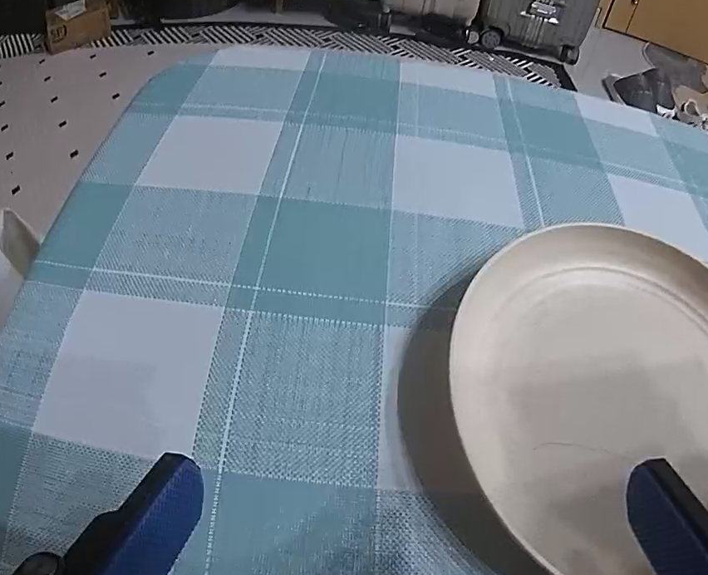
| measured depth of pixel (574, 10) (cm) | 151 |
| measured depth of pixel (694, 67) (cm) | 204 |
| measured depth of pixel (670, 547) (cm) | 7 |
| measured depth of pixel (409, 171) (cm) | 34 |
